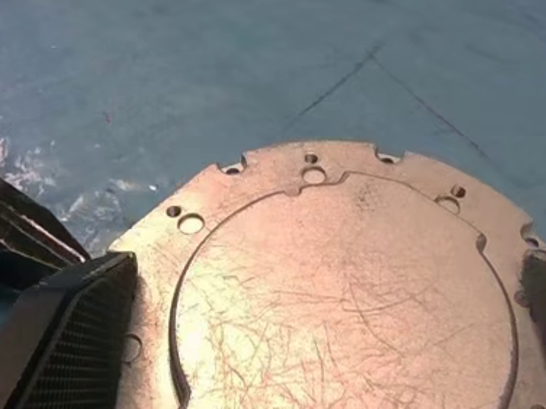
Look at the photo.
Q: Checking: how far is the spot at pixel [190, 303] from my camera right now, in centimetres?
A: 9.6 centimetres
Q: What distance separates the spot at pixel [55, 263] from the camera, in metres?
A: 0.140 metres
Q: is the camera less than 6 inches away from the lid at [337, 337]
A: yes
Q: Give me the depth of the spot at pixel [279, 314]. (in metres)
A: 0.094 metres
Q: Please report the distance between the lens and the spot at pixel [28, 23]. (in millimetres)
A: 276 millimetres
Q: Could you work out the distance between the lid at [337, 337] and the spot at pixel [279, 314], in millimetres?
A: 10 millimetres
